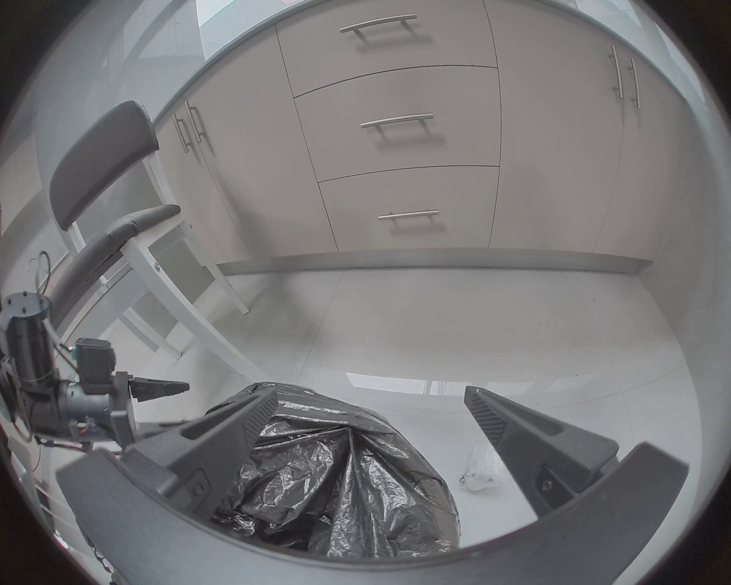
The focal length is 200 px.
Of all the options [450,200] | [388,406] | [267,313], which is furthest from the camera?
[267,313]

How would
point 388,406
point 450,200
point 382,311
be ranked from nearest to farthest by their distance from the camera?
1. point 388,406
2. point 450,200
3. point 382,311

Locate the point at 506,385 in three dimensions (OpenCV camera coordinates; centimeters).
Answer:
(29.4, 19.4, 33.6)

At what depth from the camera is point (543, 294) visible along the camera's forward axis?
472 millimetres

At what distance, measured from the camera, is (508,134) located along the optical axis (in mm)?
295

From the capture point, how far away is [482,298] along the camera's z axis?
20.41 inches

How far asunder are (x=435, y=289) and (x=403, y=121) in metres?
0.451

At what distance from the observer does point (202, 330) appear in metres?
0.261

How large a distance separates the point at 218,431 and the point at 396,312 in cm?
51.6

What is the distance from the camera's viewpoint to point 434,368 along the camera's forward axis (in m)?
0.406

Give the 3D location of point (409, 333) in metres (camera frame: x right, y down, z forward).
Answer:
(0.110, 0.104, 0.485)

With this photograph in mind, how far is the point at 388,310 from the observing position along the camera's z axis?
557 mm

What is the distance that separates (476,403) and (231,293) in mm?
732

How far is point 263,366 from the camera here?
19.07 inches

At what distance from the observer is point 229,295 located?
0.592 meters

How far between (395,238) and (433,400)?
0.423 meters

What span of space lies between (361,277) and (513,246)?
1.613ft

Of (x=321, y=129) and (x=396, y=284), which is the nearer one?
(x=321, y=129)

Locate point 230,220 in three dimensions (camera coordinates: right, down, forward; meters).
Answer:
(-0.500, -0.264, 0.613)

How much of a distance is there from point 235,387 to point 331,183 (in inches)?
23.74

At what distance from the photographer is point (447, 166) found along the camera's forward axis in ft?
1.269

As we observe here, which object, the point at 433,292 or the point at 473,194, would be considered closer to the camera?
the point at 473,194
